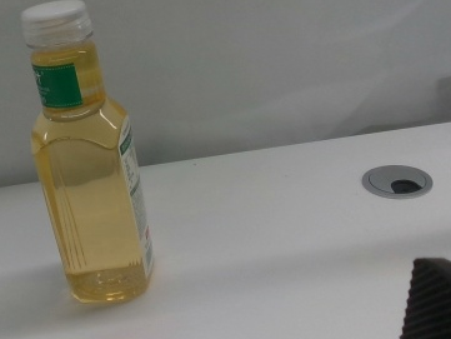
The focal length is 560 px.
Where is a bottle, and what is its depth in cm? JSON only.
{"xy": [84, 150], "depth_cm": 33.4}
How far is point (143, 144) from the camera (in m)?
0.60
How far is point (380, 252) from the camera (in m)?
0.41
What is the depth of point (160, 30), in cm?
54.7
